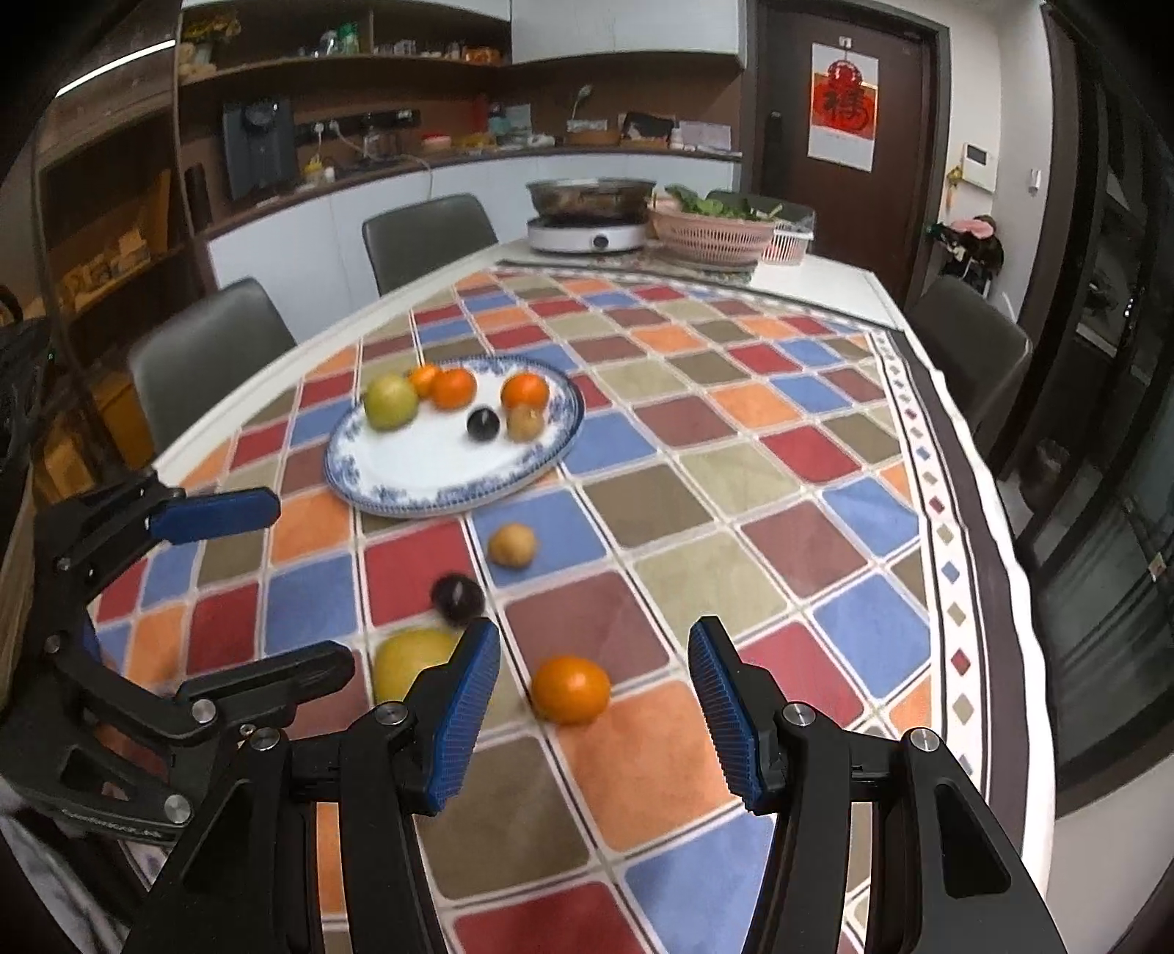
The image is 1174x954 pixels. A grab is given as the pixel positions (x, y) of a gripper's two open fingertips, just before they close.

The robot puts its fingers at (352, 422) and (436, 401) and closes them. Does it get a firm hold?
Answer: Yes

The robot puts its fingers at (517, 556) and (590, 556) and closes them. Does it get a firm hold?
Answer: No

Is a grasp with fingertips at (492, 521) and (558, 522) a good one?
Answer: No

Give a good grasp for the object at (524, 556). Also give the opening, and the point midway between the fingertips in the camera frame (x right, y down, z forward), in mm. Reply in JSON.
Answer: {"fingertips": [[480, 551], [550, 558]], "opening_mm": 42, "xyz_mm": [-46, 28, 257]}

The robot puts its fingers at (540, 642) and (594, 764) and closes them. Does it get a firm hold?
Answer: Yes

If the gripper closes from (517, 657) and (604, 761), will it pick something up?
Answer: Yes

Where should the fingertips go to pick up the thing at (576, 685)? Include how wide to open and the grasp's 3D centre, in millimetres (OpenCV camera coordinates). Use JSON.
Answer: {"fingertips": [[569, 749], [574, 652]], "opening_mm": 49, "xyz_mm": [-10, 89, 194]}

